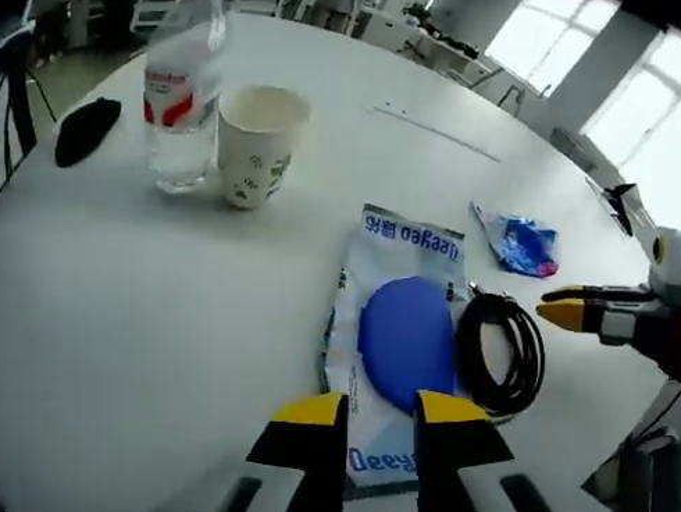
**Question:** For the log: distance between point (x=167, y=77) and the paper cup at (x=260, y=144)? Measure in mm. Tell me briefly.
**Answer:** ~79 millimetres

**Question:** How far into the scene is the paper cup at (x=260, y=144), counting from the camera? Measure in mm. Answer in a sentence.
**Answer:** I'd say 169 millimetres.

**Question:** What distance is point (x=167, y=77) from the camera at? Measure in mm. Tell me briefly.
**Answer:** 130 millimetres or so.

